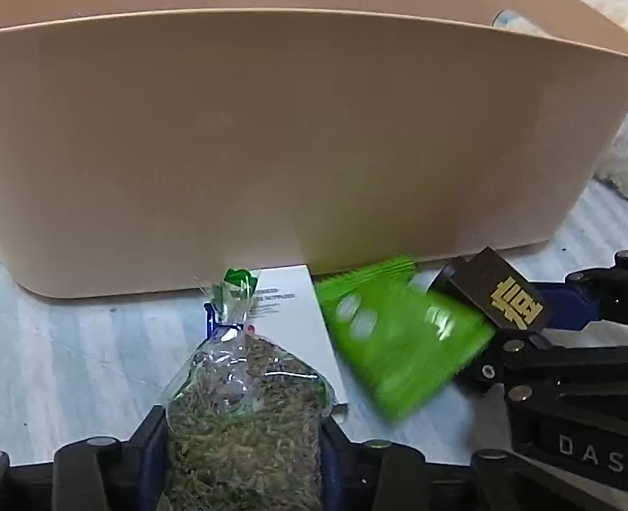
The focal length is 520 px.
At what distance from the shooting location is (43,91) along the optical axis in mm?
115

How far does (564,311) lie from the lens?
7.41 inches

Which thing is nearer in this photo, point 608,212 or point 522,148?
point 522,148

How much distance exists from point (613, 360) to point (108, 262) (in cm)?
16.3

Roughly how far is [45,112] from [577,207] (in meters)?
0.292

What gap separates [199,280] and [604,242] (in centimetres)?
23.5

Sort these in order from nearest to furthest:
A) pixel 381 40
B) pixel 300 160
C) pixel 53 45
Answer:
pixel 53 45, pixel 381 40, pixel 300 160

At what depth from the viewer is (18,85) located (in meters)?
0.111

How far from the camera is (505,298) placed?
7.29 inches

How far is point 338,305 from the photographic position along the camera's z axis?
7.46 inches

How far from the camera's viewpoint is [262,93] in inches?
5.26

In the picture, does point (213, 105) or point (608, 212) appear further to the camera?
point (608, 212)

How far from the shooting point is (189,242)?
0.171m

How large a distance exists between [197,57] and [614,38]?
0.213 metres

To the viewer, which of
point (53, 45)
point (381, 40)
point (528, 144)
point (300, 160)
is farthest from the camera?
point (528, 144)

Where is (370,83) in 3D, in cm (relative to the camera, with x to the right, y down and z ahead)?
(1.7, -4.8, 14.0)

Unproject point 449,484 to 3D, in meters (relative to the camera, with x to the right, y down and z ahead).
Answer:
(0.027, 0.043, 0.092)

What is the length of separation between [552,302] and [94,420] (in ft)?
0.567

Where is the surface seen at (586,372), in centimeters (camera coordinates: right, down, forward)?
(7.9, 3.1, 13.2)

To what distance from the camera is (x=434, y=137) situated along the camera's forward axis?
16.4 cm

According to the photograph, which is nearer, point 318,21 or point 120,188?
point 318,21

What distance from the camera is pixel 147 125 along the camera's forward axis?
13.1 cm

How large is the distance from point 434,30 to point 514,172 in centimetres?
8.3
